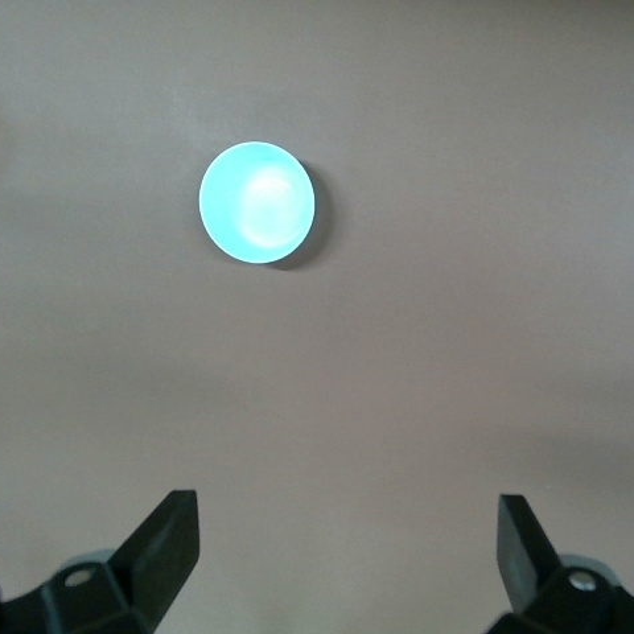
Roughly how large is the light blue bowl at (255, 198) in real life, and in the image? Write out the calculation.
Real size ≈ 12.1 cm
Edge pixels: (256, 141), (256, 262)
Apparent size = 262 − 141 = 121 px
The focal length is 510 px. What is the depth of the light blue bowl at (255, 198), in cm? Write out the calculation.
Depth = focal length × real size ÷ apparent size = 510 × 12.1 ÷ 121 = 51.0 cm
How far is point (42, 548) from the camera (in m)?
0.658
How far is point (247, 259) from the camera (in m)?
0.532
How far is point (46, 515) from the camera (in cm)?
64.9
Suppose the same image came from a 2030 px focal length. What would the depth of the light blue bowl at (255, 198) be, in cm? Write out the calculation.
Depth = focal length × real size ÷ apparent size = 2030 × 12.1 ÷ 121 = 203.0 cm
